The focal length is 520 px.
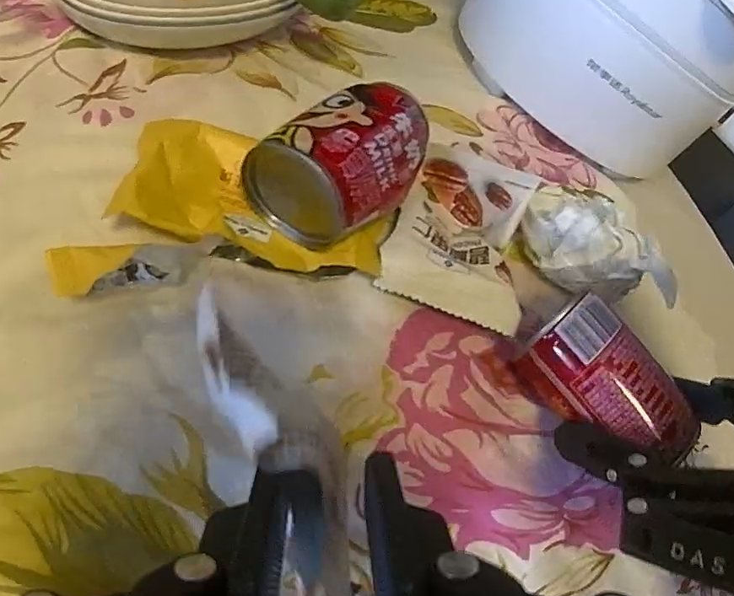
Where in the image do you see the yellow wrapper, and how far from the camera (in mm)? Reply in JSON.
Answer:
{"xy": [182, 180], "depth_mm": 208}

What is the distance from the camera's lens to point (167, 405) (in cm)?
17.5

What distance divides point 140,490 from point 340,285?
119 mm

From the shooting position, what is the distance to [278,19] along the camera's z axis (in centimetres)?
26.9

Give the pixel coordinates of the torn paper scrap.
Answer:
(258,416)

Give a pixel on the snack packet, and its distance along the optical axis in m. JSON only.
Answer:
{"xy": [461, 231], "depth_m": 0.257}

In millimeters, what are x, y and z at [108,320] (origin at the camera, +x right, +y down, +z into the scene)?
(-98, 7, 181)

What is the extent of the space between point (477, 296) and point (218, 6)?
0.649 ft

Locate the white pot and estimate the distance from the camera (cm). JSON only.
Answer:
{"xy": [604, 54], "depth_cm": 28.0}

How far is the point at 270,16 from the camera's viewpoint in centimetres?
26.0

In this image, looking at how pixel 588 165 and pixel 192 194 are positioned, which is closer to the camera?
pixel 192 194

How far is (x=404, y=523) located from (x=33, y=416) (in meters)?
0.139

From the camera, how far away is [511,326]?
0.746ft

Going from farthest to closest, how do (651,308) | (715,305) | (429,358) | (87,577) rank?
(715,305), (651,308), (429,358), (87,577)

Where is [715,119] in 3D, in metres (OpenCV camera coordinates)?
(0.266, -0.140, 0.313)

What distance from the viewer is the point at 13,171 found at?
193mm

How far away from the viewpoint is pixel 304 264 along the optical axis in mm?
218

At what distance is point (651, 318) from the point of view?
0.303 meters

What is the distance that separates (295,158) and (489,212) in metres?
0.108

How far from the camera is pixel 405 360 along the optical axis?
0.219 meters

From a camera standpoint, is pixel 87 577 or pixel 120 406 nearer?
pixel 87 577
